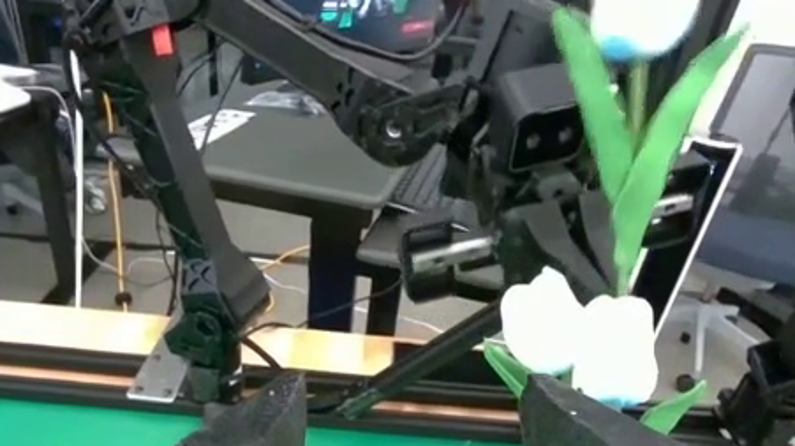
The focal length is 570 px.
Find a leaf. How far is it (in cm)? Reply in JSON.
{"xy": [668, 126], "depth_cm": 21.9}
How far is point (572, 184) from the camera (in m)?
0.313
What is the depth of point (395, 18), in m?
1.010
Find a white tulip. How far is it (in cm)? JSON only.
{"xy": [642, 16], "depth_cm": 20.1}
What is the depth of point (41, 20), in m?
2.747
